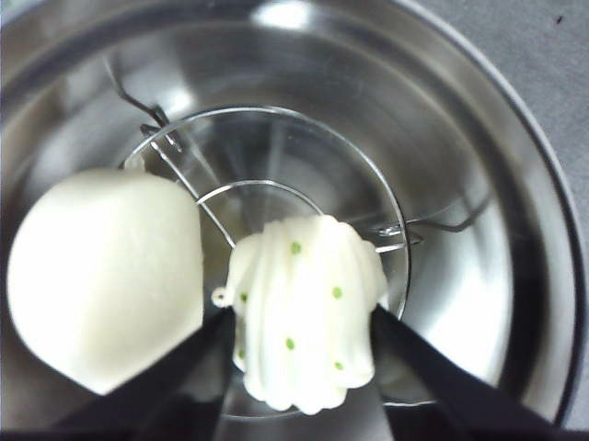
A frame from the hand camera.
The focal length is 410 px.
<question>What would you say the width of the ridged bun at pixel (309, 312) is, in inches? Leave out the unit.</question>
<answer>1.8</answer>
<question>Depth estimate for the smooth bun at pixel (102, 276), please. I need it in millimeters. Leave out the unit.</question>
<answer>107</answer>
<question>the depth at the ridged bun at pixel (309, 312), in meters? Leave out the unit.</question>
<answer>0.109</answer>
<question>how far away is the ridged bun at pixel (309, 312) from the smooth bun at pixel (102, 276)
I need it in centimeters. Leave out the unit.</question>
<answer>5.4</answer>
